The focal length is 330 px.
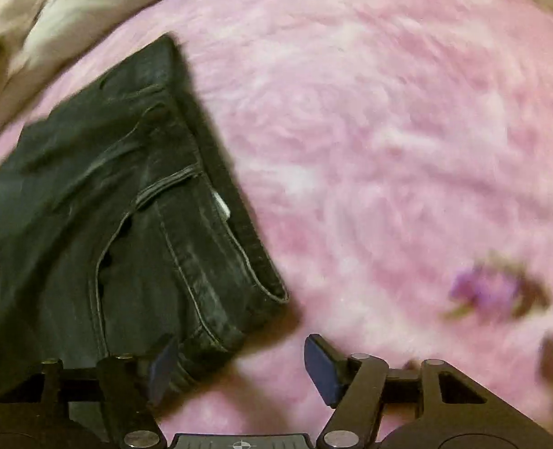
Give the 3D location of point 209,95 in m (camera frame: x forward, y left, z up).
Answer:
(0.298, 0.059, 0.120)

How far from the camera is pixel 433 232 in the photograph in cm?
17.0

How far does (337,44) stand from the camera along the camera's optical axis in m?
0.276

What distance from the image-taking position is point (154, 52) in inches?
14.36

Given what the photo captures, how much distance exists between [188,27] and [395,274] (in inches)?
16.13

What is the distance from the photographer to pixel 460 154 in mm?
189

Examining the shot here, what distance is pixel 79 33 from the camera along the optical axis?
48.7 cm

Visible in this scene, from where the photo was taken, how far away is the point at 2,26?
1.441 ft

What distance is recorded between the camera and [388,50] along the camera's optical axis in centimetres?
25.4

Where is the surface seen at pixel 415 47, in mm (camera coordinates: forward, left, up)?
(245, -120, 150)

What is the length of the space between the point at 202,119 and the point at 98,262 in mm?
140

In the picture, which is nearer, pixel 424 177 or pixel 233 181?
pixel 424 177

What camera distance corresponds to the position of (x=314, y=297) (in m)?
0.174

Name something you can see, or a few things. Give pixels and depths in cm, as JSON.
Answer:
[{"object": "purple printed flower", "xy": [488, 290], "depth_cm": 14.5}, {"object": "pink bedspread", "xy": [400, 150], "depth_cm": 20.4}]

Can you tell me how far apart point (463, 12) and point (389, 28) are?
0.086 meters

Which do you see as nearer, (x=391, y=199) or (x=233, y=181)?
(x=391, y=199)

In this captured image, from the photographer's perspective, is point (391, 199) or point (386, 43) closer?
point (391, 199)

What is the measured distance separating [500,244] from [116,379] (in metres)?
0.179
